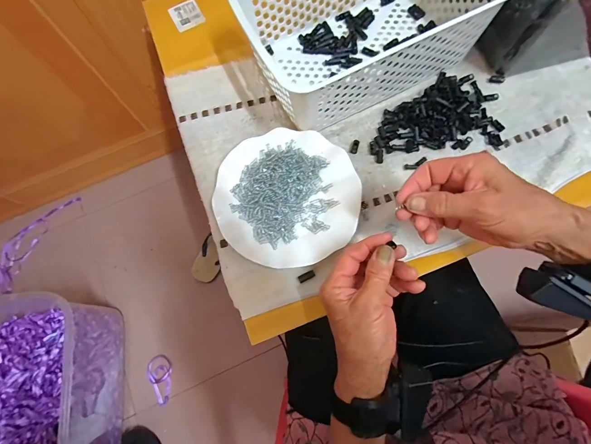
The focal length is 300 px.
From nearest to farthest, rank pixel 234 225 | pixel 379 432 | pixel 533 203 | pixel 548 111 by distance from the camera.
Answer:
1. pixel 533 203
2. pixel 379 432
3. pixel 234 225
4. pixel 548 111

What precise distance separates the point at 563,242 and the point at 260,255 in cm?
29.1

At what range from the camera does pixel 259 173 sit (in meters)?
0.403

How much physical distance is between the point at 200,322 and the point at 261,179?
0.604 metres

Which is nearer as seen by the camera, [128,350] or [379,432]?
[379,432]

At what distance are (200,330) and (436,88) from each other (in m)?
0.789

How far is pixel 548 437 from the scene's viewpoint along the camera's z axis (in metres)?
0.337

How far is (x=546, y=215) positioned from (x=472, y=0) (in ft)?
1.096

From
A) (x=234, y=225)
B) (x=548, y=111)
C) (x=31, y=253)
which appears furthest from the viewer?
(x=31, y=253)

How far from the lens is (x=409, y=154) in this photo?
0.416 metres

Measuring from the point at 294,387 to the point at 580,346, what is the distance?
57.2 cm

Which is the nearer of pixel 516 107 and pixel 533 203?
pixel 533 203

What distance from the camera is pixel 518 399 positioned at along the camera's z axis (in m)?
0.365

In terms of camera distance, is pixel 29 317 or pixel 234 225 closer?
pixel 234 225

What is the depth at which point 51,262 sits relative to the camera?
0.898 meters

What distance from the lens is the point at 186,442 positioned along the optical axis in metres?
0.761

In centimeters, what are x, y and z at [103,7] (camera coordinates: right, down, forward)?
(-35.0, -39.0, 55.3)

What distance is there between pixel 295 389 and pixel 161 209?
68.4 cm

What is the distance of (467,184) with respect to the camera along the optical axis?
27.0cm

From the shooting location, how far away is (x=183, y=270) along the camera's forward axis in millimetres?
887

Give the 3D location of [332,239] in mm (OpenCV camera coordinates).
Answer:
(45, 22, 376)

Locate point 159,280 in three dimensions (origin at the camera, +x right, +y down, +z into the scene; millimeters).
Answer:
(-398, 170, 888)

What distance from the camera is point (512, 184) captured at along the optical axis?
24.9cm
